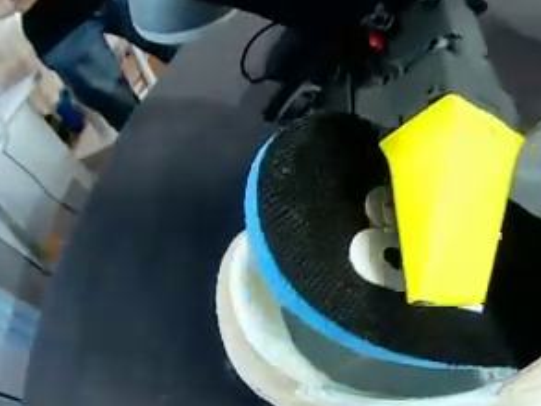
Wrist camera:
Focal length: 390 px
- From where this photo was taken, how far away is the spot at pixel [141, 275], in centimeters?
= 28.1
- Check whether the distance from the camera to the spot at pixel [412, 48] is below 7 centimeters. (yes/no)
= no
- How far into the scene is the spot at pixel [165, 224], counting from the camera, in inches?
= 11.9
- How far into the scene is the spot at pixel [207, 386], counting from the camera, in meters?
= 0.212
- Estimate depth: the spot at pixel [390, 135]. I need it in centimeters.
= 7.6
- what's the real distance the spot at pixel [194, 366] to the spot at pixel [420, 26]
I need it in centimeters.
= 21.2
